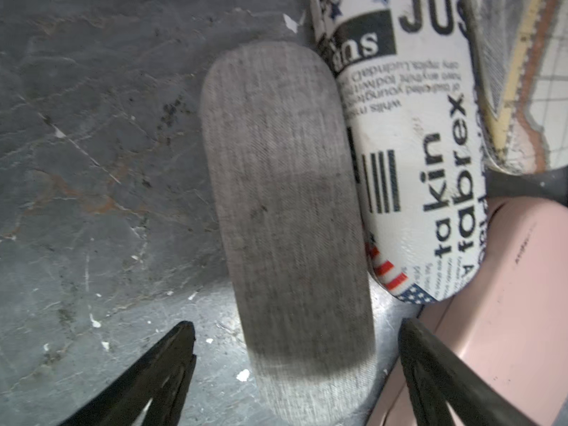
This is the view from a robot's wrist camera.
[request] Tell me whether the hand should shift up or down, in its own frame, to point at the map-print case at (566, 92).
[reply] up
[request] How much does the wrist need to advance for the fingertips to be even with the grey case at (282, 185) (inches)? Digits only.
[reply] 1.0
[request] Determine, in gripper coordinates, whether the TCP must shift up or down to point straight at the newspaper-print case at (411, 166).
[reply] up
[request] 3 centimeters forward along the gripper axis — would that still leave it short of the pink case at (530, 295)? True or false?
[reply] false
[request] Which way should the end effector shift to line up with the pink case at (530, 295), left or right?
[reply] right
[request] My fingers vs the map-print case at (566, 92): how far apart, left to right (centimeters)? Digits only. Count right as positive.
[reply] 11.5
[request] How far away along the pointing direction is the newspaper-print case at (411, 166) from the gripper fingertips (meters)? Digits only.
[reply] 0.028
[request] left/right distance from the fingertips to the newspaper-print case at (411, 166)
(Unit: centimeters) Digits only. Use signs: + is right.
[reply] 4.5
